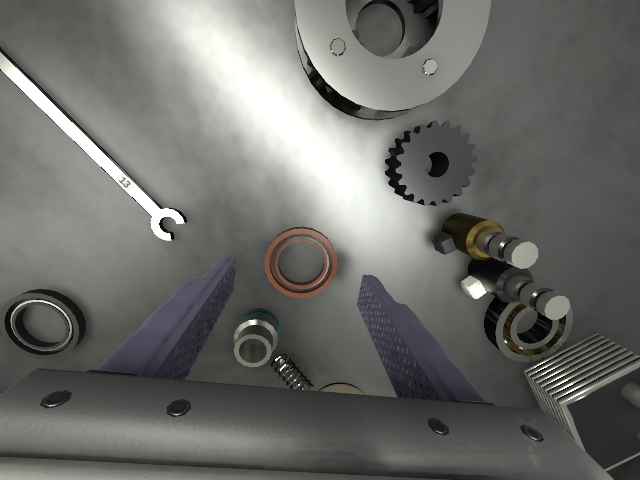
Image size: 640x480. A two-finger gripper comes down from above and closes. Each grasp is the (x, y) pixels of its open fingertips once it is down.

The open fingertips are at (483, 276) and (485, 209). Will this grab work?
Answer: Yes

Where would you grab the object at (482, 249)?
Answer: [[480, 270], [486, 214]]

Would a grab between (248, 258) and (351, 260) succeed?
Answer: Yes

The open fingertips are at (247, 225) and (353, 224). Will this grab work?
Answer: No

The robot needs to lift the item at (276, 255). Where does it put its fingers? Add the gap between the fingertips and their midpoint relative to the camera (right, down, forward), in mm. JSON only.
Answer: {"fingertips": [[252, 262], [347, 260]], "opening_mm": 80, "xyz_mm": [-16, 18, 246]}

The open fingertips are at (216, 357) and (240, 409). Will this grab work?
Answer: No

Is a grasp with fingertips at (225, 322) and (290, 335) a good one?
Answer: Yes

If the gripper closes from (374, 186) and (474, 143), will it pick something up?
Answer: Yes

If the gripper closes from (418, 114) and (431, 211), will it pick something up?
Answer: No

